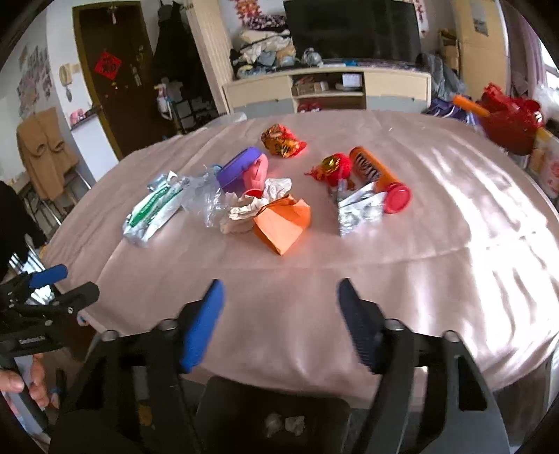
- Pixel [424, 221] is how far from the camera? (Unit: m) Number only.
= 0.162
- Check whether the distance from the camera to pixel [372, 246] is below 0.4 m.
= Yes.
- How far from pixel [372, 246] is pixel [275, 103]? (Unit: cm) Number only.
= 148.6
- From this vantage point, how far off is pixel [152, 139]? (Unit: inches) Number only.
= 77.7
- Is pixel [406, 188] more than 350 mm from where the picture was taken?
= No.
